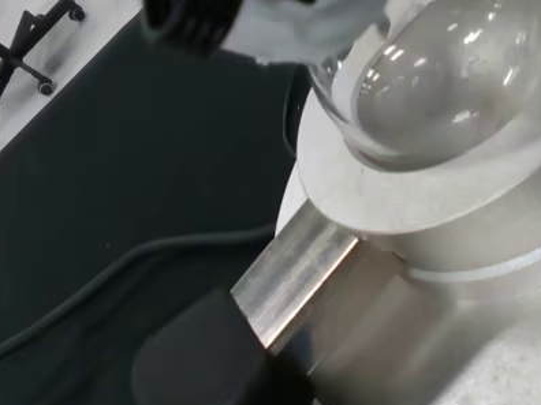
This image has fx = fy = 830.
The camera is separated from the spot at pixel column 499, row 113 by 148 millimeters.
The image puts the spot at pixel column 469, row 214 at a depth of 141 millimeters.
The distance between the camera and the spot at pixel column 502, row 327 comes out to 154 millimeters.
Taking the spot at pixel column 295, row 386 as the reference, the spot at pixel column 104, row 342 is farther away by 265 millimeters.
In the comparison between the spot at pixel column 359, row 297 and the spot at pixel column 157, row 254, the closer to the camera is the spot at pixel column 359, row 297.
The actual distance between the spot at pixel column 157, row 254 and the spot at pixel column 499, row 113 is close to 311 millimeters.
